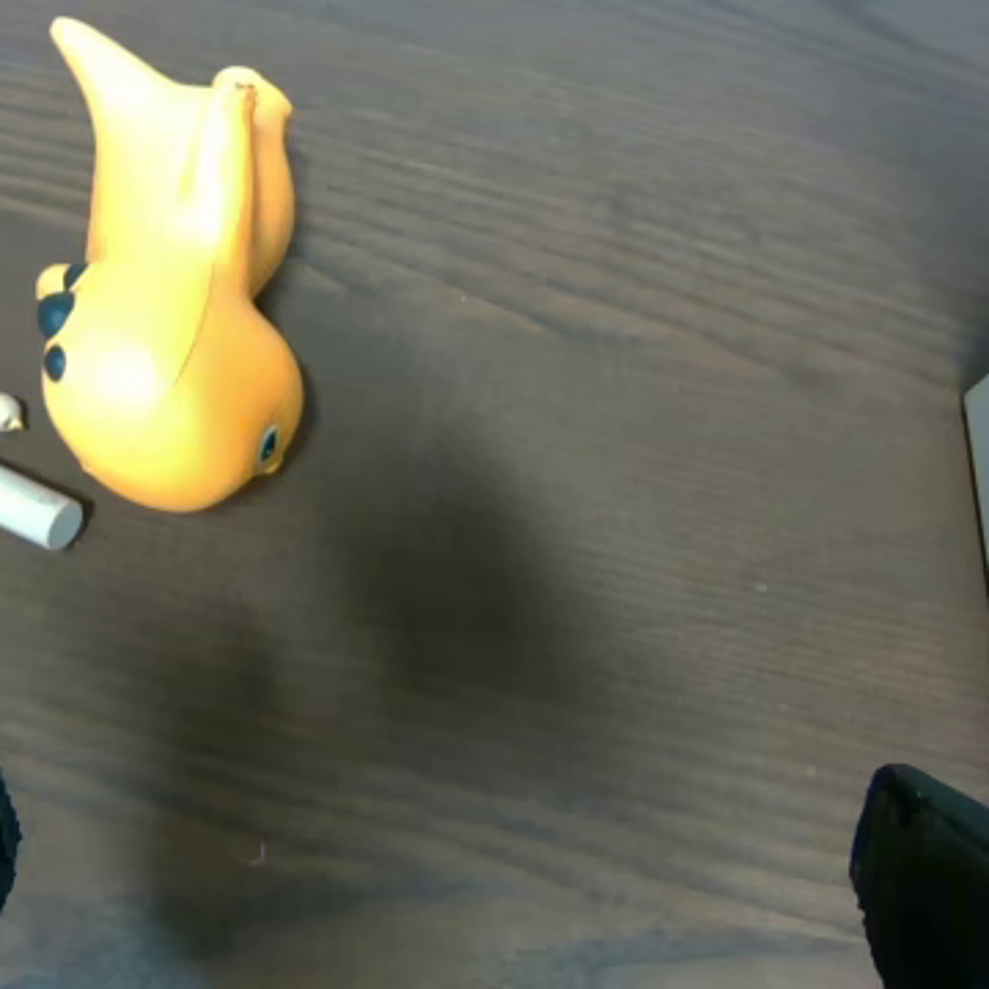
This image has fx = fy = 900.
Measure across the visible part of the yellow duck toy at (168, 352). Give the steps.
True size ≈ 12.4 cm
Opposite edges: (158, 71), (175, 510)
Apparent size = sqrt((175 - 158)^2 + (510 - 71)^2) = 439 px
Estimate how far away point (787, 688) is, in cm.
26.7
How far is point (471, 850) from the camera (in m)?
0.233
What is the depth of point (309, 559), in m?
0.263
